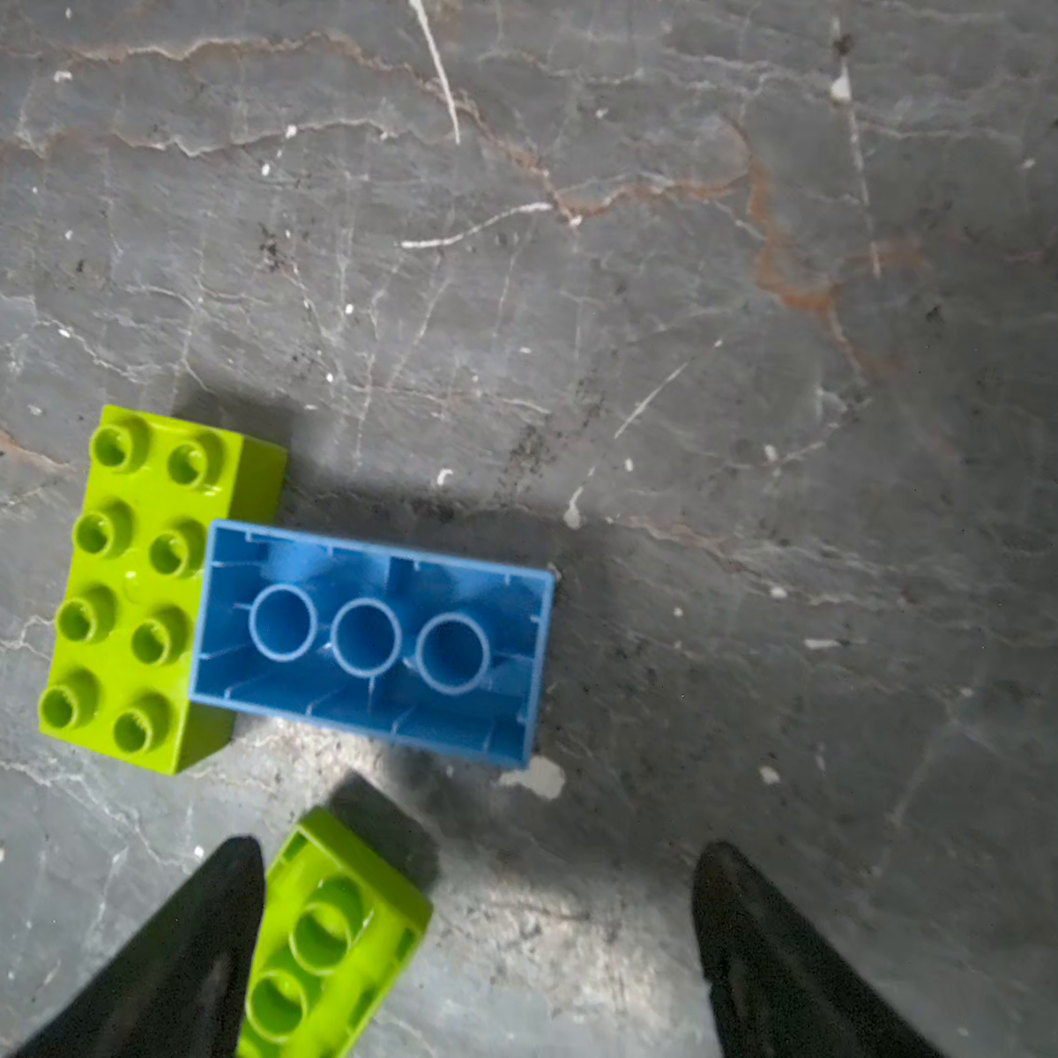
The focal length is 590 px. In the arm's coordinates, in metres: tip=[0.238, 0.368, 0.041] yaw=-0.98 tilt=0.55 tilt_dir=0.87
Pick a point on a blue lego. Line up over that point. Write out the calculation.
Blue lego: pixel (372, 641)
Going straight down, the gripper lands at: (498, 796)
Error right in the picture ≈ -0.021 m
Error up in the picture ≈ 0.032 m
Picture right, in the arm's axes = (cos(yaw), sin(yaw)) = (cos(-0.98), sin(-0.98)) = (0.557, -0.830)
Picture up, in the arm's axes = (-sin(yaw), cos(yaw)) = (0.830, 0.557)
Move = error right · picture right + error up · picture up = -0.021 · (0.557, -0.830) + 0.032 · (0.830, 0.557) = (0.015, 0.035) m
Target = tip + move = (0.238, 0.368) + (0.015, 0.035) = (0.253, 0.403) m
Length of the move = √(0.015² + 0.035²) = 0.038 m
Lined up already (within 0.02 m)? 0.038 ≥ 0.02, so no
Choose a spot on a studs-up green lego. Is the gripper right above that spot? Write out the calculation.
Studs-up green lego: pixel (178, 475)
Going straight down, the gripper lands at: (498, 796)
Error right in the picture ≈ -0.058 m
Error up in the picture ≈ 0.061 m
Picture right, in the arm's axes = (cos(yaw), sin(yaw)) = (cos(-0.98), sin(-0.98)) = (0.557, -0.830)
Picture up, in the arm's axes = (-sin(yaw), cos(yaw)) = (0.830, 0.557)
Move = error right · picture right + error up · picture up = -0.058 · (0.557, -0.830) + 0.061 · (0.830, 0.557) = (0.018, 0.082) m
Target = tip + move = (0.238, 0.368) + (0.018, 0.082) = (0.256, 0.450) m
Length of the move = √(0.018² + 0.082²) = 0.084 m
Lined up (within 0.02 m)? 0.084 ≥ 0.02, so no
